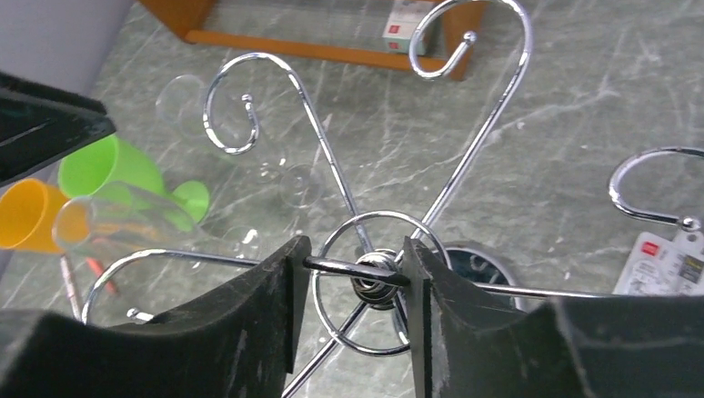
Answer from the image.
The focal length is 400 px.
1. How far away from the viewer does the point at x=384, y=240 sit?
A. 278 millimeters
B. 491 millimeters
B.
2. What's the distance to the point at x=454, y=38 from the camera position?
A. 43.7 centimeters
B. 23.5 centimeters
A.
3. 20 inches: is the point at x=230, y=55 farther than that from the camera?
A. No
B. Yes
B.
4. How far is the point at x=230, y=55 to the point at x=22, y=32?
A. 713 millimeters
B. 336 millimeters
B.
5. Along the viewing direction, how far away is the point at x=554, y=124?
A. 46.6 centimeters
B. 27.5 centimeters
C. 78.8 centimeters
A.
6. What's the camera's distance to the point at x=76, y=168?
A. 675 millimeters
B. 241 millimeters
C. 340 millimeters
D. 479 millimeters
D.
